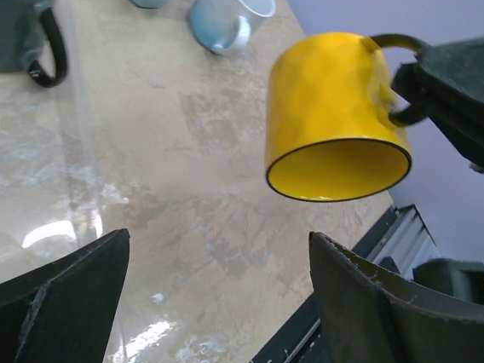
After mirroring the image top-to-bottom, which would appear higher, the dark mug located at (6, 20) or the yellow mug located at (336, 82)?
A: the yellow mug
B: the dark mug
A
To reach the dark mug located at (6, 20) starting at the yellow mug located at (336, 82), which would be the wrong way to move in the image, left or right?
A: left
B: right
B
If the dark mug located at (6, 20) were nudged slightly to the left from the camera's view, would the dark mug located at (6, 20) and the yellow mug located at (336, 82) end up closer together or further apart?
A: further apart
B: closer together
A
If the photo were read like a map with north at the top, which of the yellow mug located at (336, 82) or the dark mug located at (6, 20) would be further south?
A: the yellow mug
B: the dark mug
A
